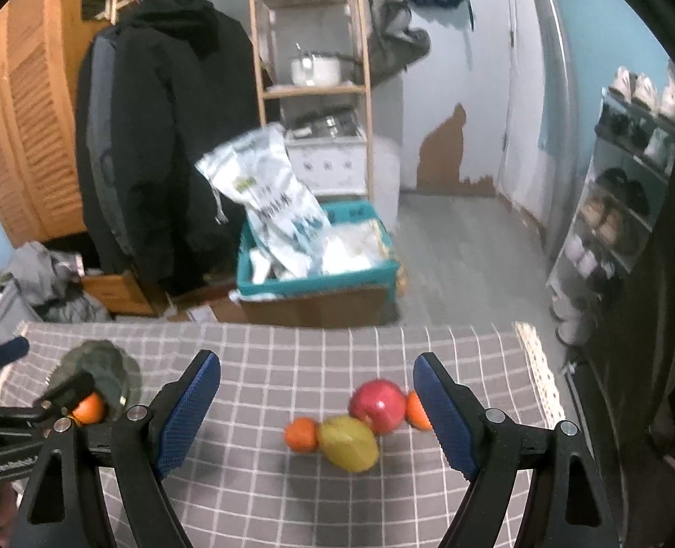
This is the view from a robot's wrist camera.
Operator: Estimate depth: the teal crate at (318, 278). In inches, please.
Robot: roughly 23.2 inches
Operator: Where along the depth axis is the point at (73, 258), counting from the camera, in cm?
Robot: roughly 78.1 centimetres
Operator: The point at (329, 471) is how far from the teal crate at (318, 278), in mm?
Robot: roughly 376 millimetres
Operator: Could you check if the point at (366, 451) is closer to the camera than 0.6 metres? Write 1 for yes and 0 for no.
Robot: 1
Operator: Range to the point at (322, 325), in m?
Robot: roughly 0.692 metres
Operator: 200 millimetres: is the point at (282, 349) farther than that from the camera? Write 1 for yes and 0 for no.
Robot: 1
